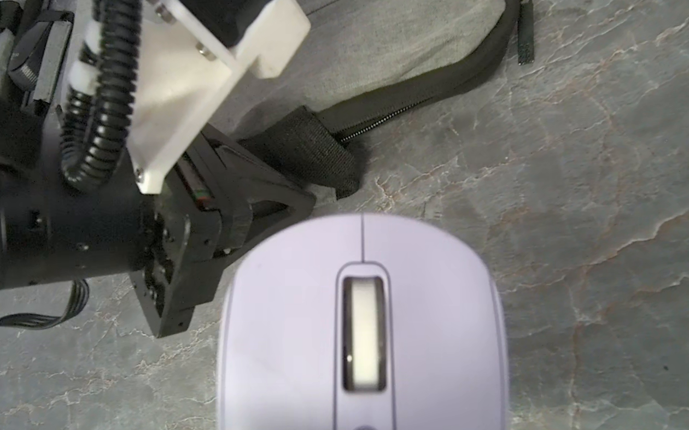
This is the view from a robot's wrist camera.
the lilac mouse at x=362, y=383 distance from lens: 63 mm
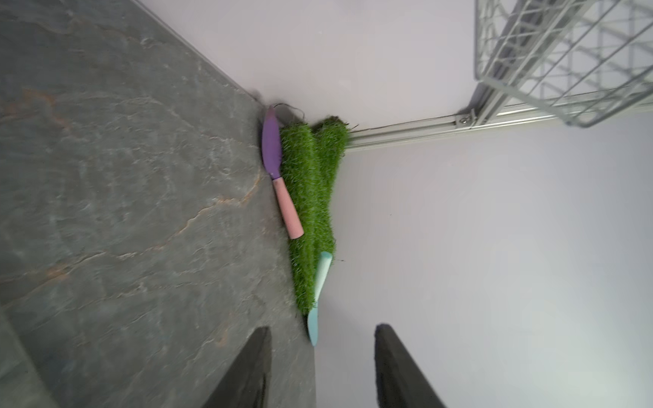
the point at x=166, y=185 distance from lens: 231 mm
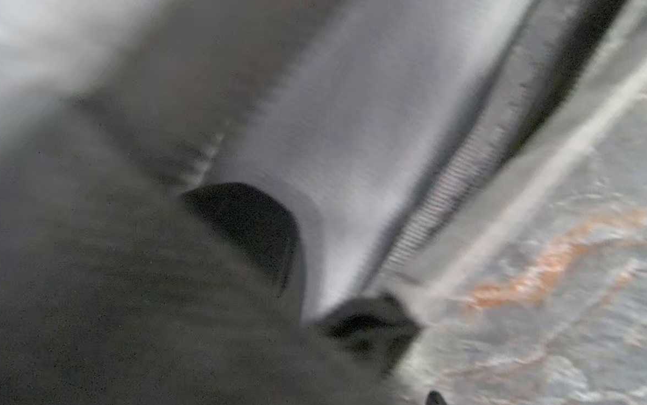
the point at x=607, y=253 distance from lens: 89 mm
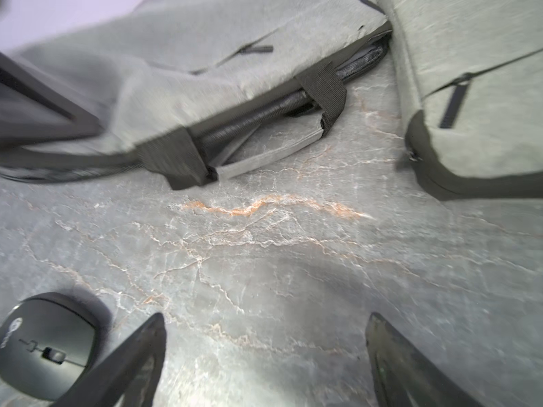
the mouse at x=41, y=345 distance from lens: 176 mm
